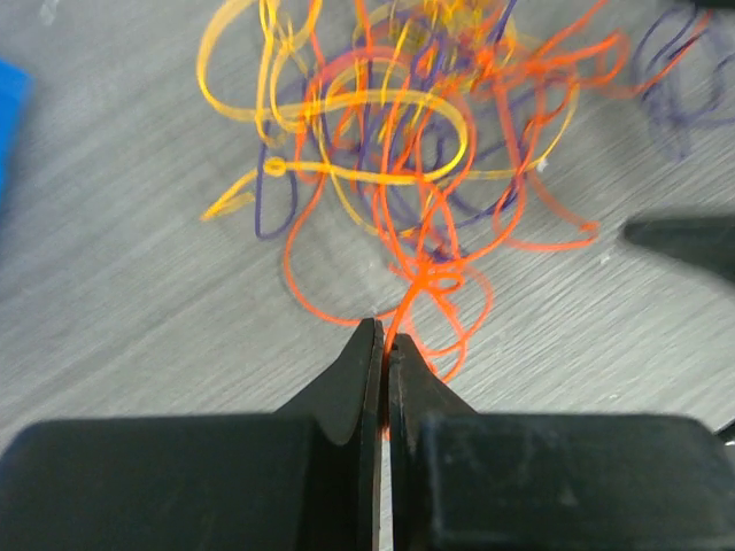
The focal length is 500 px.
Prompt: Pixel [609, 418] nearer to the lens than pixel [601, 83]?
Response: Yes.

Prompt: What distance is there between pixel [578, 119] and pixel [80, 240]?
Response: 0.253 metres.

Prompt: what depth is pixel [578, 119] at
Response: 0.253 metres.

Prompt: Please tell me the depth of pixel [164, 378] as seen from the camera.
Response: 0.249 metres.

Prompt: What's the distance to pixel [80, 240] from the camera position?
Response: 0.238 metres.

Prompt: I'd like the distance from the camera to pixel [161, 383].
Response: 0.249 metres.

Prompt: Less than 0.1 metres between the lens and pixel [288, 160]?
Response: No.

